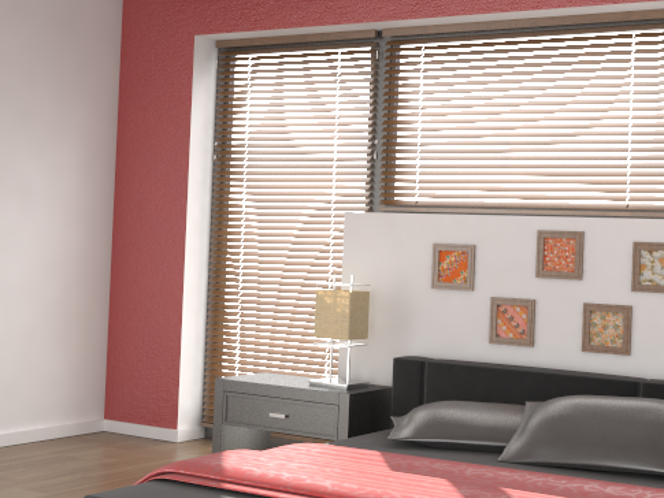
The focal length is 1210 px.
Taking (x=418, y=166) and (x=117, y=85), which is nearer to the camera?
(x=418, y=166)

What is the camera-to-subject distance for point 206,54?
20.8 ft

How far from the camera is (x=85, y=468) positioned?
5.41 metres

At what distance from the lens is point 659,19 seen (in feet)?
17.1

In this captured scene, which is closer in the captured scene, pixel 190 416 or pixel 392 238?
pixel 392 238

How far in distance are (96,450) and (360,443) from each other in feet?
6.11

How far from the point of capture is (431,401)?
204 inches

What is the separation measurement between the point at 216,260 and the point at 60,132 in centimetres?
104

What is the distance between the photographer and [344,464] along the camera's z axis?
12.5 ft

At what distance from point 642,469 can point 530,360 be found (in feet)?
3.79

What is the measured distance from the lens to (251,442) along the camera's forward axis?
5.63 m

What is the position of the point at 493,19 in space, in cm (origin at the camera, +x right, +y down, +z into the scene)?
(74, -105, 554)

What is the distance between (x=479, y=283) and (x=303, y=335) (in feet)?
3.74

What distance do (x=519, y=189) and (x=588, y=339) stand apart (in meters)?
0.82

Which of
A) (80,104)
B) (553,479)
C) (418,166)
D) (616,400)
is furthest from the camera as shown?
(80,104)

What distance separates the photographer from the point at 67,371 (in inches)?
246

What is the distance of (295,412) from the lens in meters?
5.24

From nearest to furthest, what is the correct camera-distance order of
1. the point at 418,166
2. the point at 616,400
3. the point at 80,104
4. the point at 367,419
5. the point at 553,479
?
the point at 553,479, the point at 616,400, the point at 367,419, the point at 418,166, the point at 80,104

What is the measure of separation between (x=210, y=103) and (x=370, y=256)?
1405mm

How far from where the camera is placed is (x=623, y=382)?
15.6 ft

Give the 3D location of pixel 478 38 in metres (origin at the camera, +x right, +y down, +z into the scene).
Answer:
(0.67, -0.97, 5.60)

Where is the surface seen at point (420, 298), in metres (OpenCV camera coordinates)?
(0.39, 0.22, 5.43)
